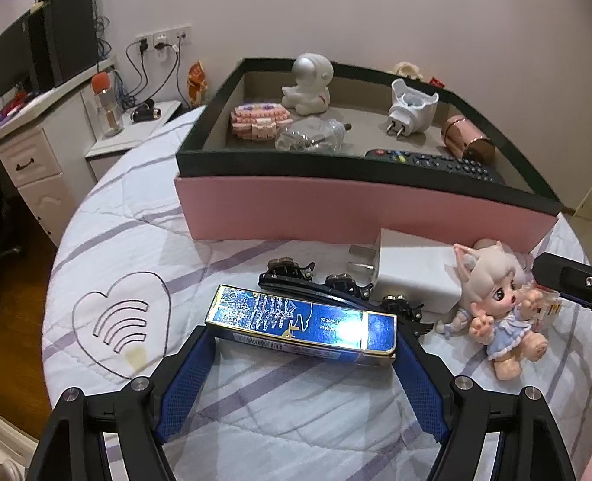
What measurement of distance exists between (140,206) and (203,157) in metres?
0.085

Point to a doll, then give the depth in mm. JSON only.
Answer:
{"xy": [501, 301], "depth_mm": 108}

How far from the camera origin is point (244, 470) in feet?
0.252

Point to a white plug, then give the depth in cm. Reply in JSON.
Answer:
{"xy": [408, 107], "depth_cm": 24.3}

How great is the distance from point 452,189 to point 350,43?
109.2cm

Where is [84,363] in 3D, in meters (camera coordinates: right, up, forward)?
(-0.111, -0.062, 0.094)

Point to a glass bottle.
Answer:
[310, 136]

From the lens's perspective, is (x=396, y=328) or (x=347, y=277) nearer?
(x=396, y=328)

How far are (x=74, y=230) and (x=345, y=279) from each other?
7.79 inches

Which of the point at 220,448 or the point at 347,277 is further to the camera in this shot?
the point at 347,277

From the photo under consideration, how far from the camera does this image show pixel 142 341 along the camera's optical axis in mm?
108

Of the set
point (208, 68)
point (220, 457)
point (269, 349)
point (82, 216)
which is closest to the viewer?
point (220, 457)

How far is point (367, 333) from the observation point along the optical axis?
10.0 centimetres

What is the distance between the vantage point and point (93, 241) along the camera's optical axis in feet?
0.472

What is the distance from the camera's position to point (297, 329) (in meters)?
0.101

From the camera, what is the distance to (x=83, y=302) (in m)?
0.116

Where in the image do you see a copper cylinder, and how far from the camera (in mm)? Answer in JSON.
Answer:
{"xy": [465, 139], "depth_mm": 220}

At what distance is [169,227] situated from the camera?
0.157 meters

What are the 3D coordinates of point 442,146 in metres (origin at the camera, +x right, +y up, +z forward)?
(0.173, 0.114, 0.268)

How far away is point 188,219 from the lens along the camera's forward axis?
0.469 ft

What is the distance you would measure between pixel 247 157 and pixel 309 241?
0.064 metres

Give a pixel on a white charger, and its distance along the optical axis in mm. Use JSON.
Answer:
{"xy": [413, 271], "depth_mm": 129}

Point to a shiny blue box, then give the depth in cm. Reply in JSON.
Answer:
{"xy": [301, 326], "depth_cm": 10.1}
